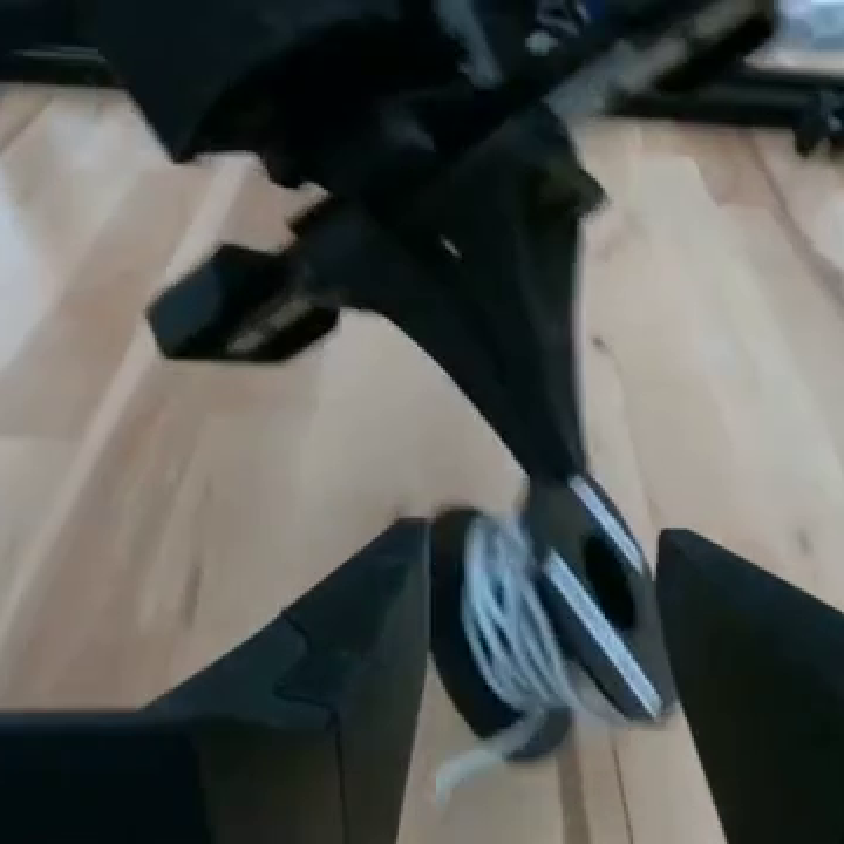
Q1. Up or down, in the image from the gripper's camera, to point the fingers at the reel at [531, 622]?
A1. down

Q2. How far ahead, along the approach direction, is the reel at [531, 622] from the gripper fingers? I need it in centimeters. Leave out the unit.
A2. 4.5

